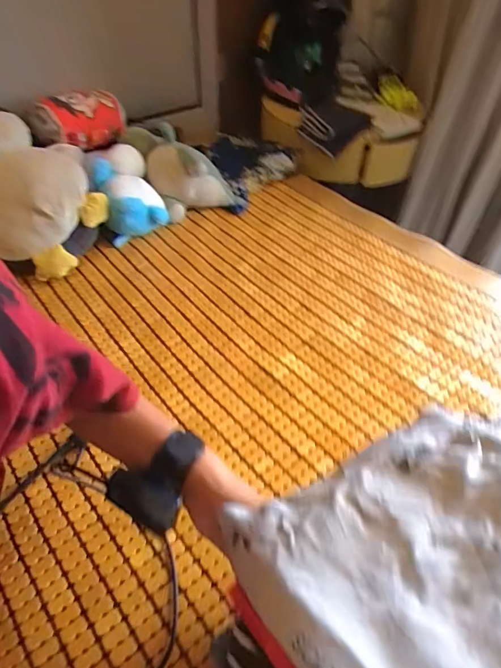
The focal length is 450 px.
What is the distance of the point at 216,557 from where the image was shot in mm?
555

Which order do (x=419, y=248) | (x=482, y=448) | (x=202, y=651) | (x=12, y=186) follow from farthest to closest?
(x=419, y=248)
(x=12, y=186)
(x=202, y=651)
(x=482, y=448)

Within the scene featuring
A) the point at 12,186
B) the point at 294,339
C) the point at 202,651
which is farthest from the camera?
the point at 12,186

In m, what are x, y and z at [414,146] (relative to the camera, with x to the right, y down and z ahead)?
(0.469, -0.537, 1.280)

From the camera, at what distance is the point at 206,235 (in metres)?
1.061

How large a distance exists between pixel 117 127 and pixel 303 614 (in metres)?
1.136

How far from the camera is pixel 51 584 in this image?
1.786 feet

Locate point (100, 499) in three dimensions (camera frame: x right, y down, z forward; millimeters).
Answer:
(-208, 229, 618)

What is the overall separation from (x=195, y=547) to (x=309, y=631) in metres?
0.350

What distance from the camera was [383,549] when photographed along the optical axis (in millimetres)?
293

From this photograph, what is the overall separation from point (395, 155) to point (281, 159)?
13.27 inches

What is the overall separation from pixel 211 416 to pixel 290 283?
35.4 cm

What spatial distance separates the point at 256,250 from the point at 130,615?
2.443ft

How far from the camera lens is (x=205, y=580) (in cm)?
53.8

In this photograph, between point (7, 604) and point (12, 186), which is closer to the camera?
point (7, 604)

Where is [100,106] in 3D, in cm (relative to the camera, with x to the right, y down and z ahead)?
(-36.4, -55.2, 108.5)

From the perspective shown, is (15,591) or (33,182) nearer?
(15,591)

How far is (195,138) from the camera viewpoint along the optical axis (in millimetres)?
1472

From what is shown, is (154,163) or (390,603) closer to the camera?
(390,603)

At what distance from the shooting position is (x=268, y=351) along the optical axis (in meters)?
0.798

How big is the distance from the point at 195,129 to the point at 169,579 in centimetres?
131.2

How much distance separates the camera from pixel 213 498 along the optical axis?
414mm

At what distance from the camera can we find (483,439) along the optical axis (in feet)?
1.126
